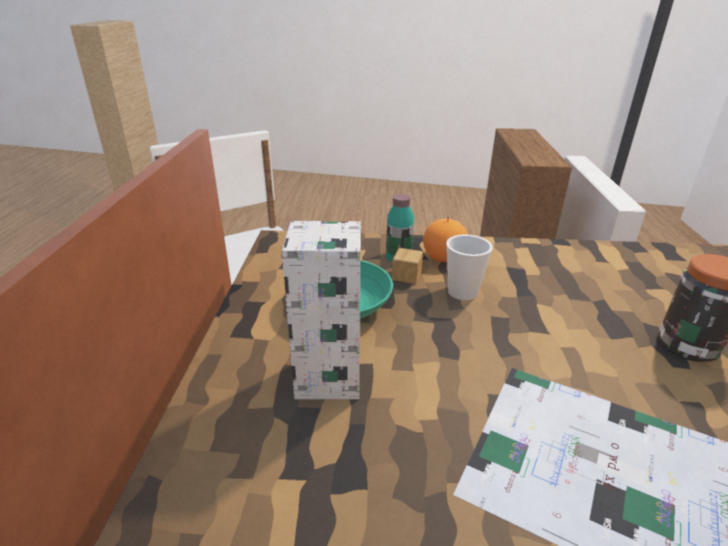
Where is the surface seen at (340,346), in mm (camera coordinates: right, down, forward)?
(-26, 81, 537)

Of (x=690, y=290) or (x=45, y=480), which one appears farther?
(x=690, y=290)

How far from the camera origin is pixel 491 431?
0.539 meters

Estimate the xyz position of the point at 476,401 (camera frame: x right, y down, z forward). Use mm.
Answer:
(133, 153, 578)

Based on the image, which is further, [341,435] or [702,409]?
[702,409]

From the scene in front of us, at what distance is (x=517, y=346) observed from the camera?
667 mm

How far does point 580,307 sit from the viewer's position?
75.0 centimetres

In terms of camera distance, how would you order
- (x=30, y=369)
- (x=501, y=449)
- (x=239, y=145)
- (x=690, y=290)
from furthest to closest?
(x=239, y=145) → (x=690, y=290) → (x=501, y=449) → (x=30, y=369)

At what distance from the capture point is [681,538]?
1.435 ft

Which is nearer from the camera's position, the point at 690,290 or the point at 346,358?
the point at 346,358

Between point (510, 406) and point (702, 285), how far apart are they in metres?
0.284

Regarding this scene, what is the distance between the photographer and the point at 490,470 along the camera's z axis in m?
0.496

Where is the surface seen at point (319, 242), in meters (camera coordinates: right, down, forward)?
(-0.044, -0.031, 0.491)

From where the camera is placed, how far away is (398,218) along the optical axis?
820 millimetres

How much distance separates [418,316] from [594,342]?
0.247 meters

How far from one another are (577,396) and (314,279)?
351 mm

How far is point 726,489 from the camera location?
0.481 m

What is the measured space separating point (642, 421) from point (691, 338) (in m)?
0.153

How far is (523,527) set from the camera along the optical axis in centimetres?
44.5

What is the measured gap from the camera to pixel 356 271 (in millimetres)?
488

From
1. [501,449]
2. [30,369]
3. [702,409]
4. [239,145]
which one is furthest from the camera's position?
[239,145]

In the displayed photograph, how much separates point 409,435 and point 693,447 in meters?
0.306

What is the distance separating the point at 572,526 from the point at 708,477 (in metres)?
0.165
